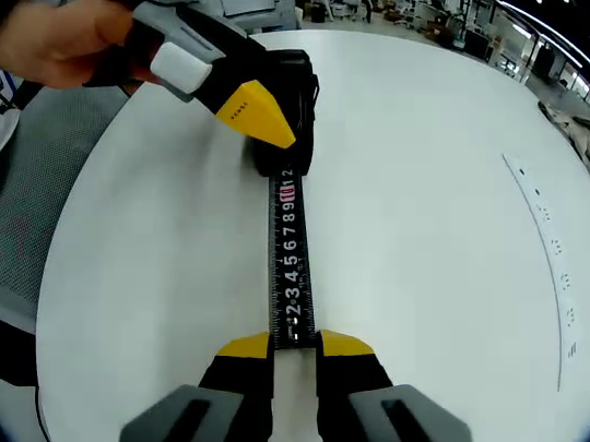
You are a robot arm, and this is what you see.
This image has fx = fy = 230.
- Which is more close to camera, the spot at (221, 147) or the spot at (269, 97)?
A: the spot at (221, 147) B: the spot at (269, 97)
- B
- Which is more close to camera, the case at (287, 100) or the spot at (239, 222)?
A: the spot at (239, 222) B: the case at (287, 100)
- B
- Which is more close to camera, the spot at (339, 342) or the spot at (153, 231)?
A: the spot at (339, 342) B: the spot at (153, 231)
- A
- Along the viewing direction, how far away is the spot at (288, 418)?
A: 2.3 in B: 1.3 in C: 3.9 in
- C
